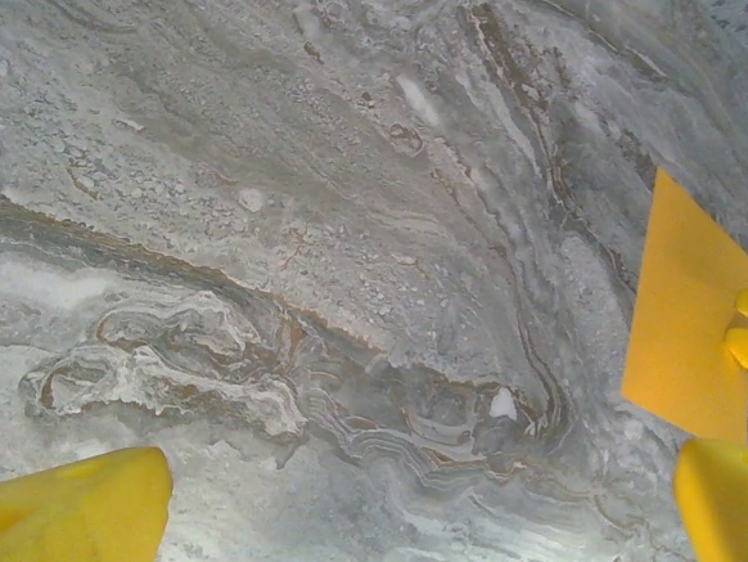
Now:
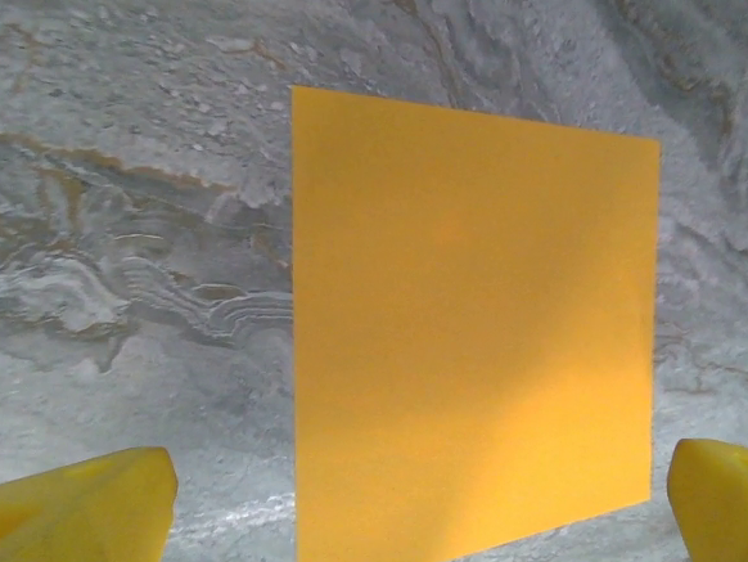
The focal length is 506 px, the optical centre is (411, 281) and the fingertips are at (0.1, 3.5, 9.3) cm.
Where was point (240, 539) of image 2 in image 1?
out of view
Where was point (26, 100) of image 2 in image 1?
[288, 274]
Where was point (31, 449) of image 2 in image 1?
[220, 521]
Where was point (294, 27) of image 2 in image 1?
[439, 255]
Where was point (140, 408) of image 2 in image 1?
[293, 502]
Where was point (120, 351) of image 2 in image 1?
[292, 455]
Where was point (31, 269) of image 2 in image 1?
[258, 384]
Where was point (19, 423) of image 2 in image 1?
[219, 498]
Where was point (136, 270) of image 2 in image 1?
[317, 398]
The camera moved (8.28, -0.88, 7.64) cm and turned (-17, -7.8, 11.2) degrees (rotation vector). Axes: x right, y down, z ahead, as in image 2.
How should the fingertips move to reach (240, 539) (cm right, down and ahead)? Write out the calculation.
In image 1: out of view, so can't triangulate
Depth by eye ≈ 18.2 cm
Right of the camera = (x − centre x) × depth ÷ focal length = (240 − 411) × 18.2 ÷ 506 = -6.2 cm
Down from the camera = (y − centre y) × depth ÷ focal length = (539 − 281) × 18.2 ÷ 506 = 9.3 cm
Offset = (right, down, depth) − fingertips = (-6.2, 9.3, 18.2) − (0.1, 3.5, 9.3) = (-6.3, 5.8, 8.9) cm
Would the fingertips close on that exact spot? no
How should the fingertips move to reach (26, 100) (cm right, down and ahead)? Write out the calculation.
In image 1: (288, 274)
Lens distortion: small
Corrected for the turn = (288, 274) rotated by (17, 7.8, -11.2) degrees = (342, 140)
Disparity in x = 342 − 26 = 316 px
Pixels from centre = 342 − 411 = -69 px
Depth = (focal length × move right − pixels from centre × move ahead) ÷ disparity = (506 × 8.28 − (-69) × 7.64) ÷ 316 = (4189.68 − (-527.16)) ÷ 316 = 4716.84 ÷ 316 = 14.9 cm
Right of the camera ≈ -11.5 cm
Down from the camera ≈ -5.4 cm
Offset = (right, down, depth) − fingertips = (-11.5, -5.4, 14.9) − (0.1, 3.5, 9.3) = (-11.6, -8.9, 5.6) cm
Would the fingertips close on that exact spot? no
